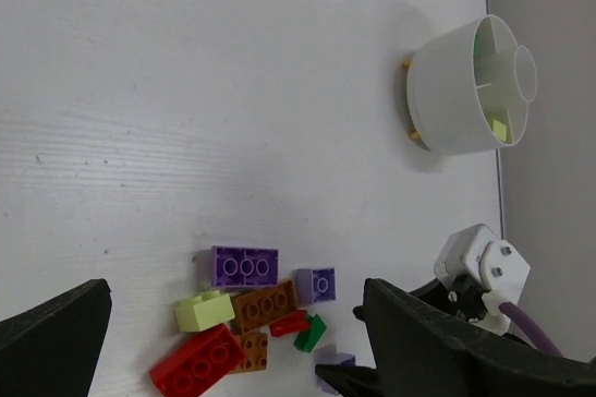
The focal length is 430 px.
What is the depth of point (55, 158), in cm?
27.7
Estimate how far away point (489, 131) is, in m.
0.46
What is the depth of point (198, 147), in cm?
34.5
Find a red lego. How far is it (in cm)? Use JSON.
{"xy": [187, 372], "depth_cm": 30.2}
